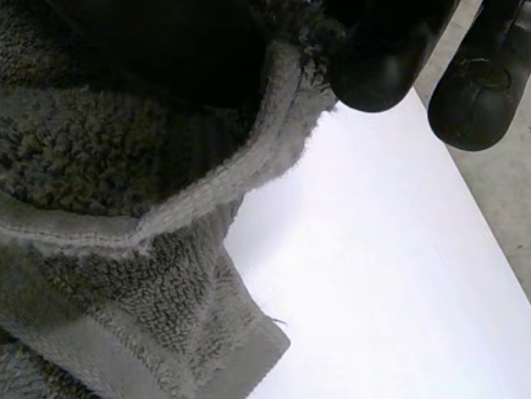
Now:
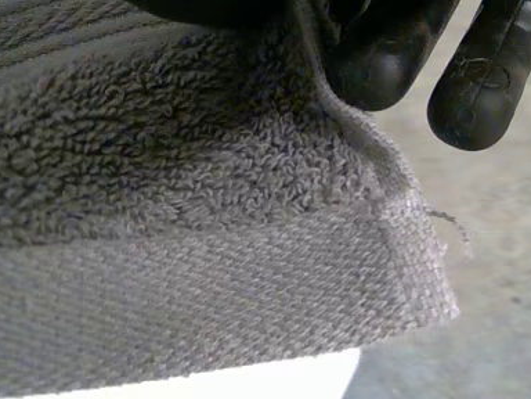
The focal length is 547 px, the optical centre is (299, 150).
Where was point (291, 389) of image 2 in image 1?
out of view
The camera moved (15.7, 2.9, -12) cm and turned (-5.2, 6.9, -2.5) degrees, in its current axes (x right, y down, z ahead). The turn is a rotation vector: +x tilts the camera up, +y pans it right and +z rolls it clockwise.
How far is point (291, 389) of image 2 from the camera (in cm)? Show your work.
In image 1: out of view, so can't triangulate
Depth ≈ 56.7 cm
